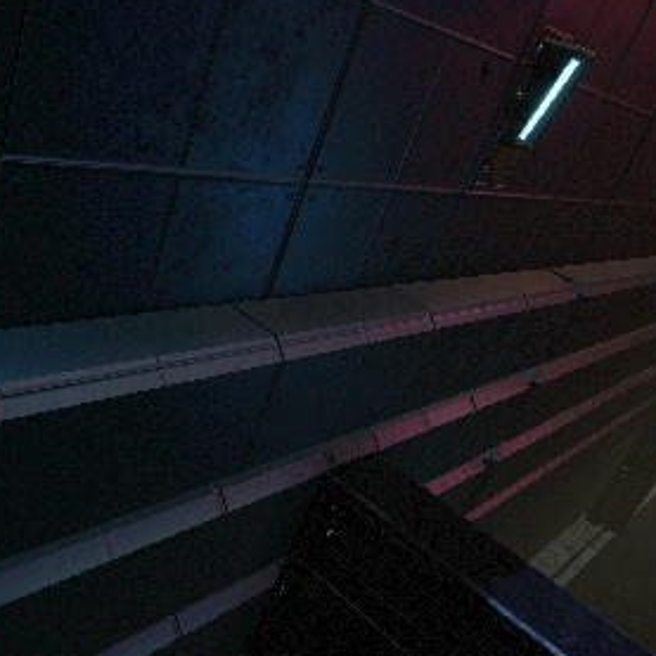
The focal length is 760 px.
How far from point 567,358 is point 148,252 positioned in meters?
6.28

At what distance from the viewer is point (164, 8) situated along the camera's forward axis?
7.98 feet

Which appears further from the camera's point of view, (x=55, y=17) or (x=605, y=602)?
(x=605, y=602)

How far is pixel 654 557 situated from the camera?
51.3 ft

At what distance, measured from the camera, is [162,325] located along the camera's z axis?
330 centimetres

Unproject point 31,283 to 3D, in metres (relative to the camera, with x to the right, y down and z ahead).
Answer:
(-1.01, -0.15, 2.52)

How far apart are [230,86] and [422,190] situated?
1.71 meters

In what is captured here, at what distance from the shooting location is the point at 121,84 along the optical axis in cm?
244

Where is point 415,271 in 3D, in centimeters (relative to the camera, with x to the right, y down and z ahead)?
(51, -33, 471)

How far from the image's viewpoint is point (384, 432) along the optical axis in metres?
5.28

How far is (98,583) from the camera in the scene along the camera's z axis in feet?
10.9

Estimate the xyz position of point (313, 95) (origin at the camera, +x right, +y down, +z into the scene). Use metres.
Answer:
(-0.07, -0.94, 3.19)

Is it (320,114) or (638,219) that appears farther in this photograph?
(638,219)

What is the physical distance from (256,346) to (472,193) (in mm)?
1958

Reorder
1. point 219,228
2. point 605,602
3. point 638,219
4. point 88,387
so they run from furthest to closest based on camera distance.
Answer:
1. point 605,602
2. point 638,219
3. point 219,228
4. point 88,387

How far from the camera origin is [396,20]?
3371mm

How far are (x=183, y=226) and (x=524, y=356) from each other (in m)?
4.34

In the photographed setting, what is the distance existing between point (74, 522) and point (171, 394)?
66cm

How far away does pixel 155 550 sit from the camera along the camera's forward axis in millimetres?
3575

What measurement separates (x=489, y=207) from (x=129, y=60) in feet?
10.2

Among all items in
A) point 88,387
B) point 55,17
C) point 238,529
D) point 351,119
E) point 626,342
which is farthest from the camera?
point 626,342

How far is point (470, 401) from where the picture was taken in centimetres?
634

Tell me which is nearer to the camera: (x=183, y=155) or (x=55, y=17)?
(x=55, y=17)
